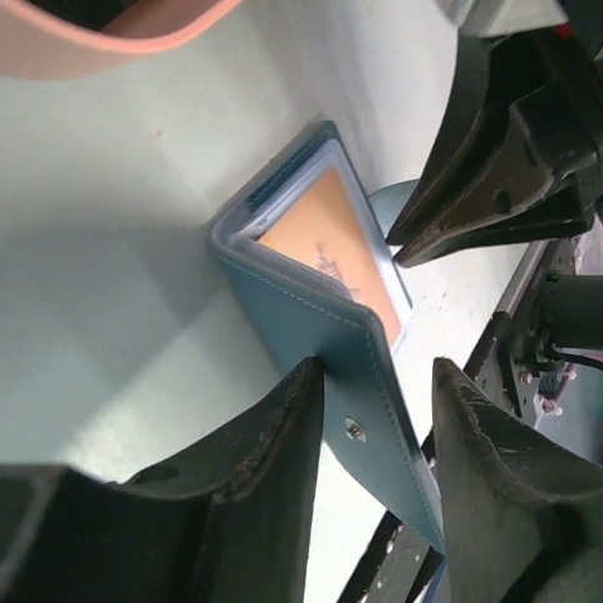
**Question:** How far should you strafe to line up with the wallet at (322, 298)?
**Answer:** 13 mm left

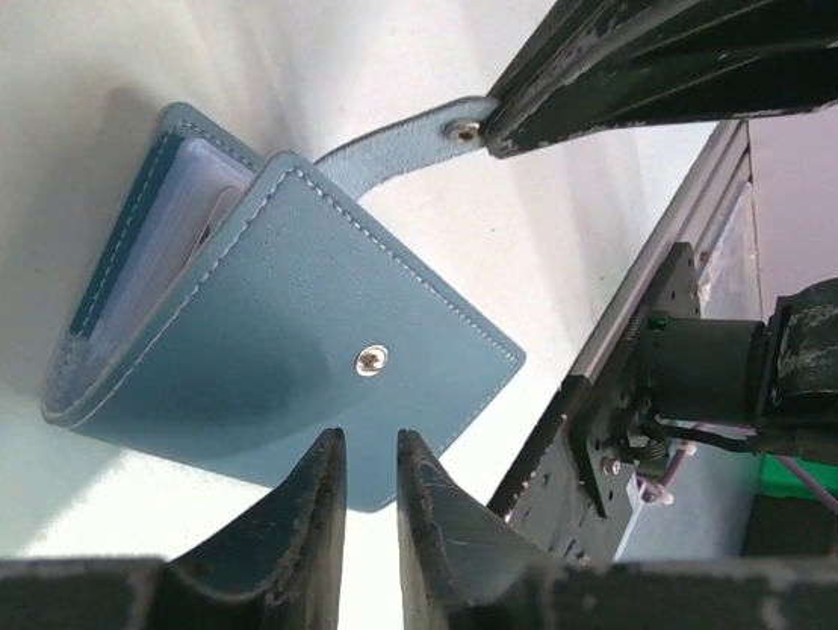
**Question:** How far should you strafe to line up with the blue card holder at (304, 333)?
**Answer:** 14 mm left

